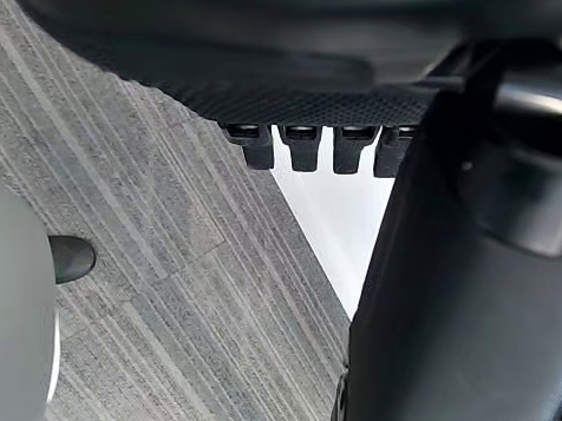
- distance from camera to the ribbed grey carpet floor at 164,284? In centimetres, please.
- ~60.3 cm
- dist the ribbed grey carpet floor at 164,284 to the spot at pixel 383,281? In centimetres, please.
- ~59.8 cm
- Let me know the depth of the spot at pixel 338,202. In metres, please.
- ~0.590 m
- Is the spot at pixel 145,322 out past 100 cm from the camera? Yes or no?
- No
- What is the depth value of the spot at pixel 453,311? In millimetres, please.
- ~43 mm
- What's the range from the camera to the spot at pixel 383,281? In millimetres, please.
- ~53 mm
